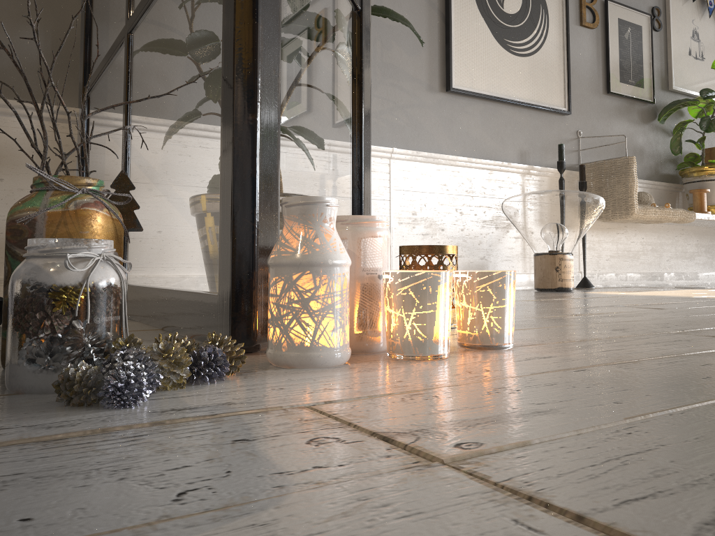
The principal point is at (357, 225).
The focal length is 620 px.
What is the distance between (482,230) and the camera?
111 inches

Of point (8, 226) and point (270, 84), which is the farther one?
point (270, 84)

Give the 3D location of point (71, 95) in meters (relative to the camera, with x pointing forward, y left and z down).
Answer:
(1.93, 0.89, -0.41)

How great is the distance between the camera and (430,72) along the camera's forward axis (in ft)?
8.90

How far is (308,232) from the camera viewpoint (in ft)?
2.12

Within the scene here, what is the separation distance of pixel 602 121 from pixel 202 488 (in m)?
3.42

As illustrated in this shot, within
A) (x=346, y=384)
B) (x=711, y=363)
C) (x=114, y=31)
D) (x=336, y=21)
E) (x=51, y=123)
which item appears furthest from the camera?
(x=51, y=123)

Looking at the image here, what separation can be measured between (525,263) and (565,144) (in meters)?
0.69

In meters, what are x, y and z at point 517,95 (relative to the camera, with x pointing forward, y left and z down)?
(2.96, -0.77, -0.62)

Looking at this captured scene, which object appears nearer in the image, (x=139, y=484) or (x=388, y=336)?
(x=139, y=484)

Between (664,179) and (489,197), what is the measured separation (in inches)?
55.9

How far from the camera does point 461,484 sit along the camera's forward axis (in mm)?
292

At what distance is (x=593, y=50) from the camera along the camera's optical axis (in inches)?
131

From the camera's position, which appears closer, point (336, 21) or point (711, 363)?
point (711, 363)

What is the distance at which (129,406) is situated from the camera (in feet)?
1.47

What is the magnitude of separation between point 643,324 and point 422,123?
1690 mm

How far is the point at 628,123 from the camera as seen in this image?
11.4ft

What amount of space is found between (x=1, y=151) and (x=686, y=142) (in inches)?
143

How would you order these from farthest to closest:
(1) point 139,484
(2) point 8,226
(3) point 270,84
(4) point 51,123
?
(4) point 51,123 → (3) point 270,84 → (2) point 8,226 → (1) point 139,484

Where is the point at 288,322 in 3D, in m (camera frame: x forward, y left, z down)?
(0.63, 0.07, 0.10)

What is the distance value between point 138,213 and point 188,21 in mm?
426

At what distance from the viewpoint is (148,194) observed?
1.18 metres

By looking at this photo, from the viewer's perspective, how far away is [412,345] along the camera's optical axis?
2.20 ft
